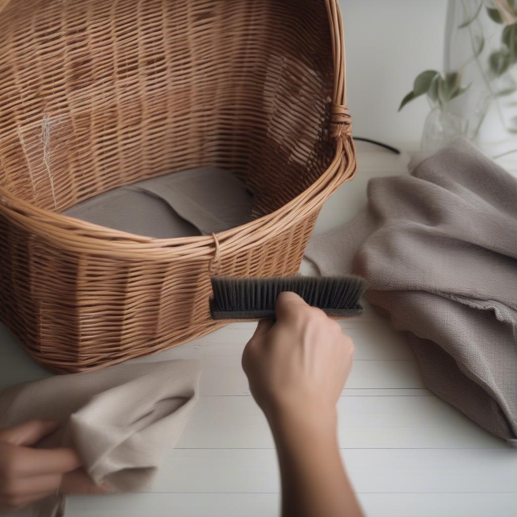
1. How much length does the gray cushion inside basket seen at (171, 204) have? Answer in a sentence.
A ruler laid along the gray cushion inside basket seen at (171, 204) would read about 300mm.
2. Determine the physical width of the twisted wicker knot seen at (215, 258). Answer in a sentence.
The twisted wicker knot seen at (215, 258) is roughly 11mm across.
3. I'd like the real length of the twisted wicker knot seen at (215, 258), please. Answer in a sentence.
The real-world length of the twisted wicker knot seen at (215, 258) comes to approximately 49mm.
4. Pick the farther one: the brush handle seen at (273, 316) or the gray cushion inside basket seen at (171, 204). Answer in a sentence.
Ranking the brush handle seen at (273, 316) and the gray cushion inside basket seen at (171, 204) by depth, the farther comes out as the gray cushion inside basket.
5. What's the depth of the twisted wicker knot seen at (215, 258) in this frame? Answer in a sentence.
From the lens, the twisted wicker knot seen at (215, 258) is about 1088mm away.
